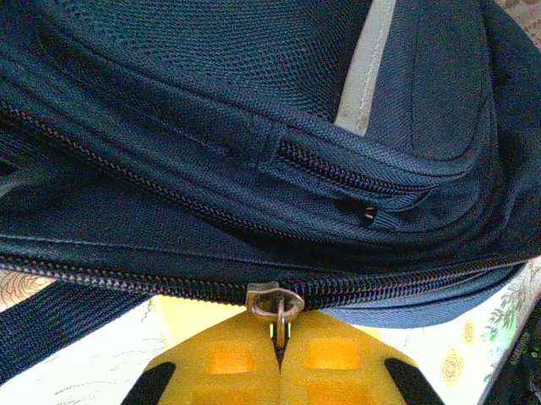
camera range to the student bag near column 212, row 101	9 cm.
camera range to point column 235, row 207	9 cm.
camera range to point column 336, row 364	7 cm.
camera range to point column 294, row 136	10 cm.
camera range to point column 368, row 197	11 cm.
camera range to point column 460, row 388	31 cm.
